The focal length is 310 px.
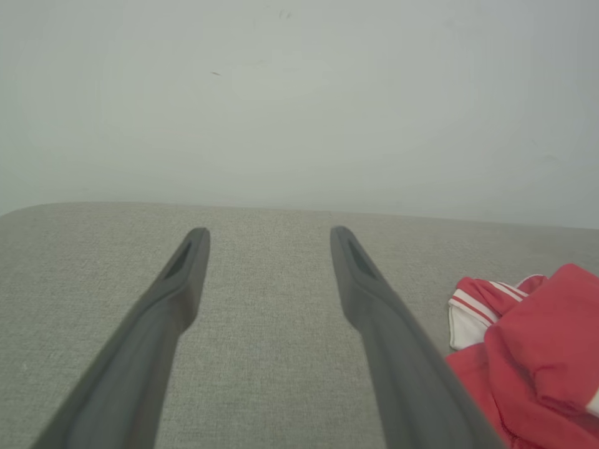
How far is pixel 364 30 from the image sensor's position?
1.541 ft

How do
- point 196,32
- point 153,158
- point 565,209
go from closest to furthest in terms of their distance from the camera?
point 196,32 → point 153,158 → point 565,209

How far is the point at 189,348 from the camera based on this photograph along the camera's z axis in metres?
0.232

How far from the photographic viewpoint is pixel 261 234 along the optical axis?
0.384 meters

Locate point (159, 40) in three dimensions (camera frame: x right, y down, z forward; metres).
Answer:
(-0.219, -0.288, 0.449)

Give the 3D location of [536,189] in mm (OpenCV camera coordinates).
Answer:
(494, -72, 650)

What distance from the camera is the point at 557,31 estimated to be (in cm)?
49.5

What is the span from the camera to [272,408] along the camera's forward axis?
20.3 cm

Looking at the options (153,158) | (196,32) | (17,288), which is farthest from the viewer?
(153,158)

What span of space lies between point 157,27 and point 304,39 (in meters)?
0.228

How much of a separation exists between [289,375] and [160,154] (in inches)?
18.47

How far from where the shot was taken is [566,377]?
0.184 meters

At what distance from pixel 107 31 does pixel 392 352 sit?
1.921 feet

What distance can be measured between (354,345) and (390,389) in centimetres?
20.0

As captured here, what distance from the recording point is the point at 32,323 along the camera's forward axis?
0.233 metres

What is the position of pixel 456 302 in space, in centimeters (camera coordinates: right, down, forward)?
(14.4, 7.2, 29.1)

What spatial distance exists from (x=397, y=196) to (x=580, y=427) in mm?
497

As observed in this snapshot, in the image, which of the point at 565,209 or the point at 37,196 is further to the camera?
the point at 565,209

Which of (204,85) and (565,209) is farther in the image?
(565,209)

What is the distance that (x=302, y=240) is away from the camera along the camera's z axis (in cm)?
37.7

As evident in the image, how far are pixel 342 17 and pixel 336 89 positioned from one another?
4.13 inches

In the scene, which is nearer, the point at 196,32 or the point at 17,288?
the point at 17,288

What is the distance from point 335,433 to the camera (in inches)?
7.73
